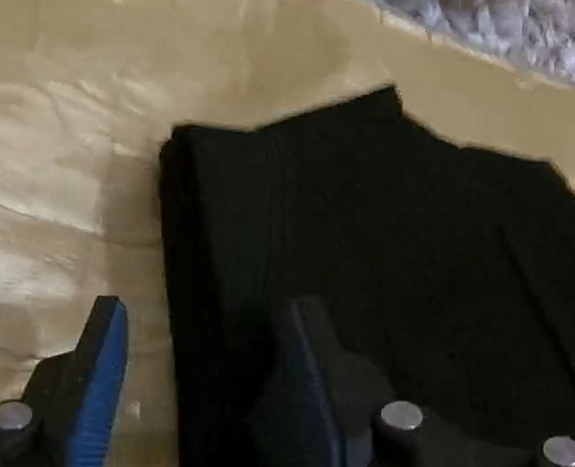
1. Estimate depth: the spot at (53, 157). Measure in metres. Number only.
0.182
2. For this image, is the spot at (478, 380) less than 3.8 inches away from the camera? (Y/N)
N
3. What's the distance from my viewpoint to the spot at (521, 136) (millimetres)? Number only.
302
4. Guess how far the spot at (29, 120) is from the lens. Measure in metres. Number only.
0.183
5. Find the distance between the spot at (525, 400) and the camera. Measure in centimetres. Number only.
16.0
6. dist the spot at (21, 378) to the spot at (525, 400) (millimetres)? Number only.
153
